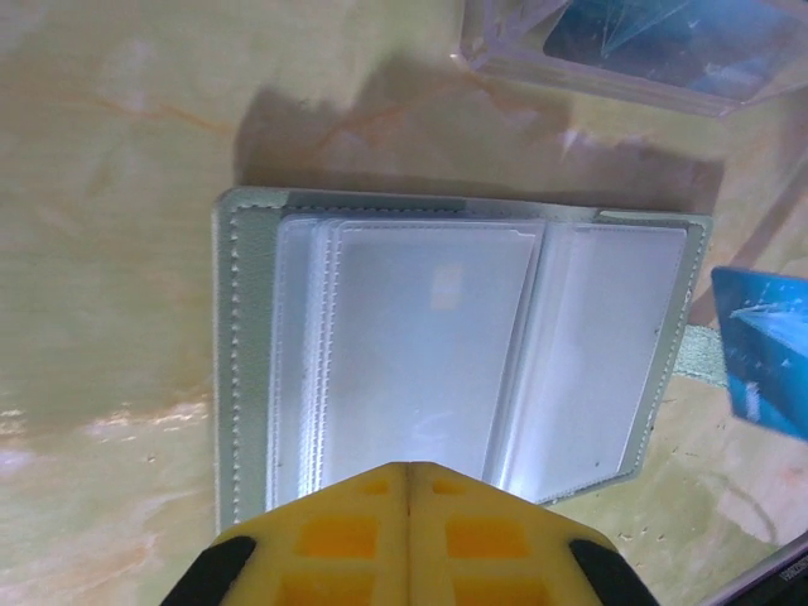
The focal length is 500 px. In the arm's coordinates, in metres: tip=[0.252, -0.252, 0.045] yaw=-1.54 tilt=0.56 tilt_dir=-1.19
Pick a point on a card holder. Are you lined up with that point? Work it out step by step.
Card holder: pixel (240, 365)
Spot straight below the gripper: (363, 407)
Offset right in the picture: about -0.025 m
Offset up in the picture: about 0.012 m
Picture right, in the arm's axes = (cos(yaw), sin(yaw)) = (cos(-1.54), sin(-1.54)) = (0.031, -1.000)
Picture up, in the arm's axes = (-sin(yaw), cos(yaw)) = (1.000, 0.031)
Move = offset right * picture right + offset up * picture up = -0.025 * (0.031, -1.000) + 0.012 * (1.000, 0.031) = (0.011, 0.025) m
New position = tip + move = (0.252, -0.252) + (0.011, 0.025) = (0.263, -0.227) m
Distance to move = sqrt(0.011^2 + 0.025^2) = 0.027 m
Lined up (within 0.02 m)? 0.027 >= 0.02, so no
